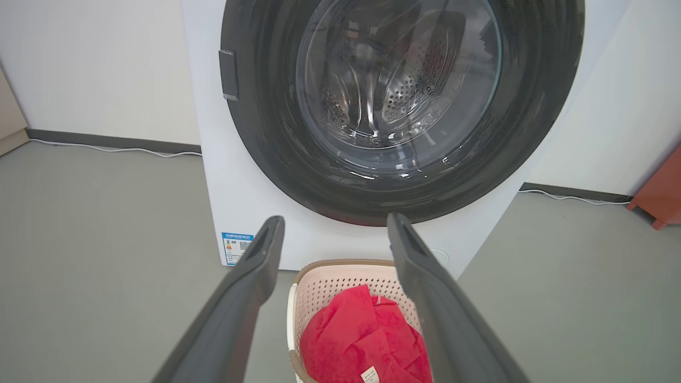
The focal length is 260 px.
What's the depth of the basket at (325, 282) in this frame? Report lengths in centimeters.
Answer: 53.8
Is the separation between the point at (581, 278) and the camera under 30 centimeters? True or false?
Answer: False.
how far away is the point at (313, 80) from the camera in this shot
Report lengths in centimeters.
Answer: 41.2
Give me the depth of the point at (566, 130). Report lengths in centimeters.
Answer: 91.3
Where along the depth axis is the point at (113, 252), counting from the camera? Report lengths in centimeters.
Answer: 65.1
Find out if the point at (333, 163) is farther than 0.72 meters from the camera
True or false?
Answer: False.
